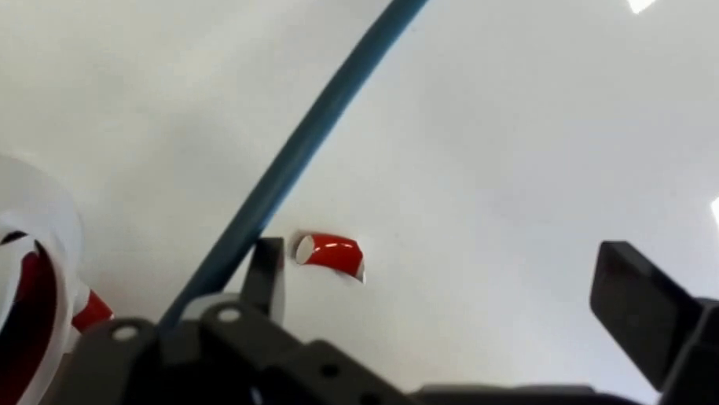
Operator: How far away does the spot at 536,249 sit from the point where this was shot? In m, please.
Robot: The distance from the camera to the spot at 536,249 is 0.317 meters.
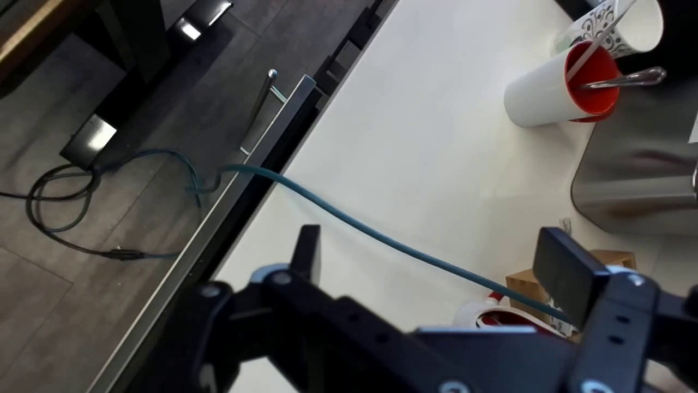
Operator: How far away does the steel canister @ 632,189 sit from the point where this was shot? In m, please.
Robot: The distance from the camera to the steel canister @ 632,189 is 0.533 meters.
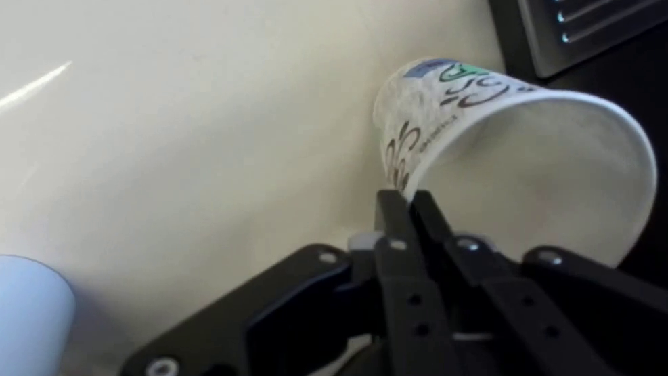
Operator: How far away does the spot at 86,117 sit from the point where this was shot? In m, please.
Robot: The distance from the camera to the spot at 86,117 is 0.258 meters.
